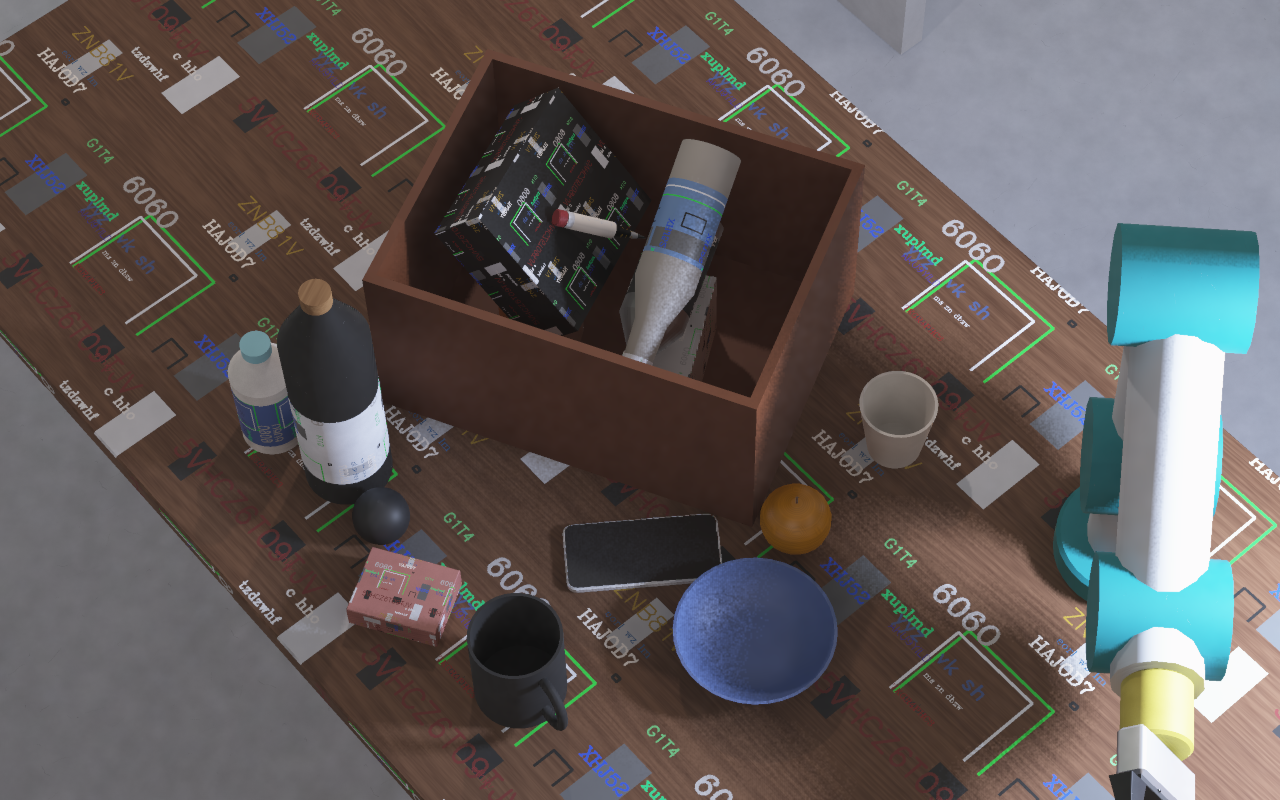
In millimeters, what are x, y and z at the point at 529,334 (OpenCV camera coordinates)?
(-104, -61, 2701)

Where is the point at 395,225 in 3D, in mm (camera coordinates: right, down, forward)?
(-235, -168, 2770)

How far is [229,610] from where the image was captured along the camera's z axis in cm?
376.4

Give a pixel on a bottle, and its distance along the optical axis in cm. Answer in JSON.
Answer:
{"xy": [261, 395], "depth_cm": 280.1}

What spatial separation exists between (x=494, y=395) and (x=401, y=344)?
0.10 meters

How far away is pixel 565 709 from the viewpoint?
104.62 inches

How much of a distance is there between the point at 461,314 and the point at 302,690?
1.11 metres

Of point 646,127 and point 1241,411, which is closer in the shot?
point 646,127

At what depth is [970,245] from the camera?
9.893 feet

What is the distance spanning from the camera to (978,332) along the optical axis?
2.96 m

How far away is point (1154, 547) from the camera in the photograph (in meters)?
2.53

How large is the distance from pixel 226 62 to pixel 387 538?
651 millimetres

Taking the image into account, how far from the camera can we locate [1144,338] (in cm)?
249.7

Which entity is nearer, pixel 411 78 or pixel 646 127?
pixel 646 127

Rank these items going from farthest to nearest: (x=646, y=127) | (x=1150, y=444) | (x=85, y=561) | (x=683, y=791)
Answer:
(x=85, y=561) → (x=646, y=127) → (x=683, y=791) → (x=1150, y=444)

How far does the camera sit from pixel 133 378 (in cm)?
294.3

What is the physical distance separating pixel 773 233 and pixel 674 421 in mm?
300

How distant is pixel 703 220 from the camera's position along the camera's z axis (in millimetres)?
2742
